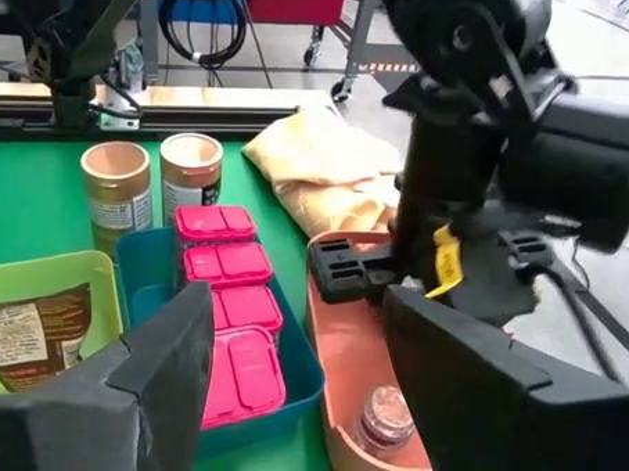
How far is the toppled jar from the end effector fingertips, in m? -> Approximately 0.233 m
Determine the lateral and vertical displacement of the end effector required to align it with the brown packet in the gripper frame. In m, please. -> 0.173 m left / 0.120 m down
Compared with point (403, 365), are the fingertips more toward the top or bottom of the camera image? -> Top
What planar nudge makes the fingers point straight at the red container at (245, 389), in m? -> 0.018 m left / 0.108 m down
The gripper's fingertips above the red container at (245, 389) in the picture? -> Yes
